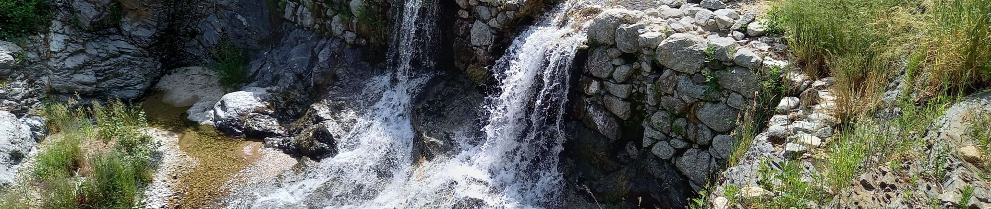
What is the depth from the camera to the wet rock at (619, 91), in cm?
493.8
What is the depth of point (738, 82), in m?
4.125
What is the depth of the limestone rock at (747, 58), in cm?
411.7
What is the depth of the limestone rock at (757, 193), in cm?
309.4
